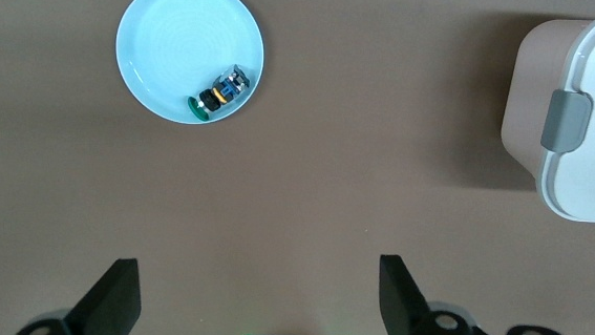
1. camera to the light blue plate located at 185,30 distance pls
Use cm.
52.3 cm
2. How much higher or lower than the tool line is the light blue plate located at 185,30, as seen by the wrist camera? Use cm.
13.1 cm up
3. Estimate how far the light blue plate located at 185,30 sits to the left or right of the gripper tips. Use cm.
12.2 cm left
